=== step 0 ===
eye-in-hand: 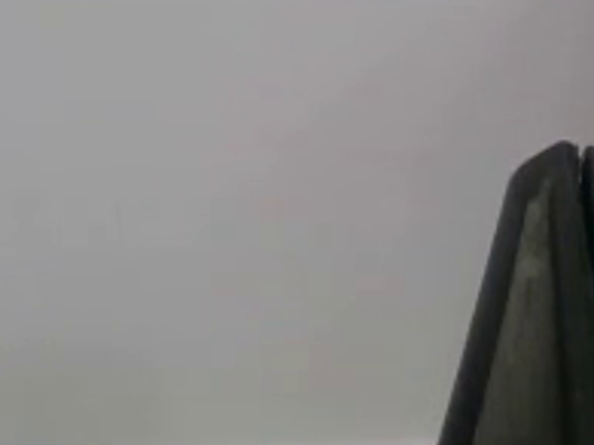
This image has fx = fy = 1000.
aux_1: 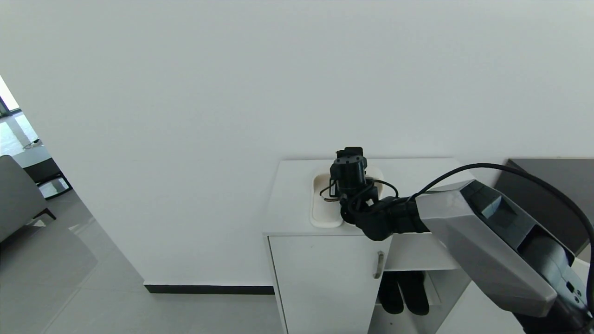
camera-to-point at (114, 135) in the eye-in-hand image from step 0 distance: 68.4 centimetres.
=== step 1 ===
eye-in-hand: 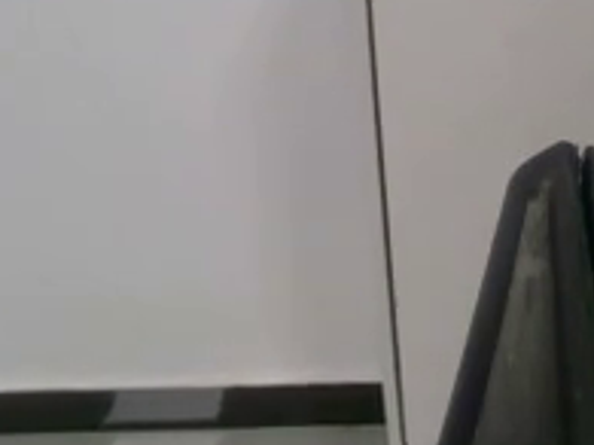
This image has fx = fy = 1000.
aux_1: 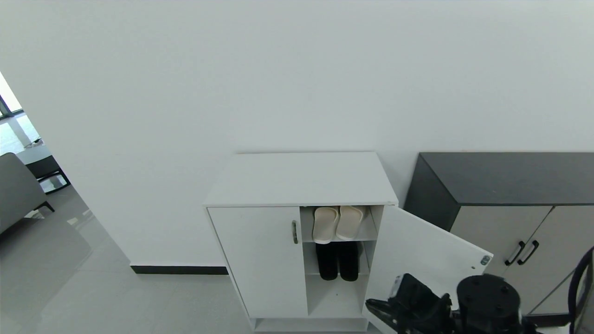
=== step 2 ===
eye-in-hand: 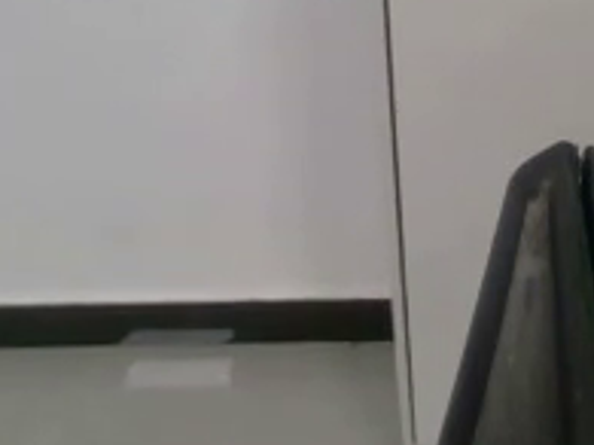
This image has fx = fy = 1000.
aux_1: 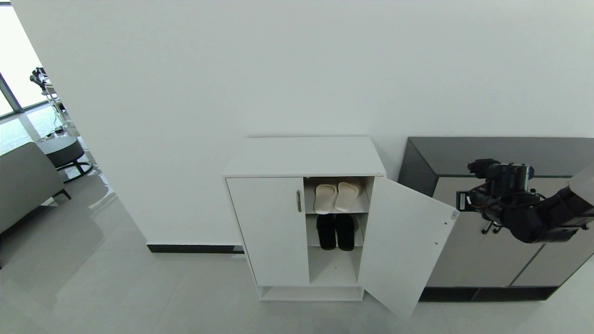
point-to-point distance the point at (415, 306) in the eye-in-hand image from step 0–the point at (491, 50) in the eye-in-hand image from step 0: 23.7 centimetres.
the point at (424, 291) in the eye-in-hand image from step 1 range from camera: 60.8 centimetres.
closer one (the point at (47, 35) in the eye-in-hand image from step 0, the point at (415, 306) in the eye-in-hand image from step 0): The point at (47, 35) in the eye-in-hand image from step 0.
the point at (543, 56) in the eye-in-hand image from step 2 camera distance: 63.3 centimetres.
